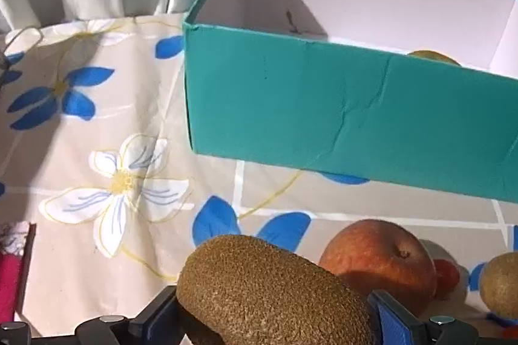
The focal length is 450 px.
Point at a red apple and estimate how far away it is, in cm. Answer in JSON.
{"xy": [372, 254], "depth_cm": 21.9}
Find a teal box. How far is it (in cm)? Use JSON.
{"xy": [295, 20], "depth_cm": 45.8}
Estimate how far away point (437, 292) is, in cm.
25.9
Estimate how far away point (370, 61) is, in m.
0.26
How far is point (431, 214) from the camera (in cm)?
31.4
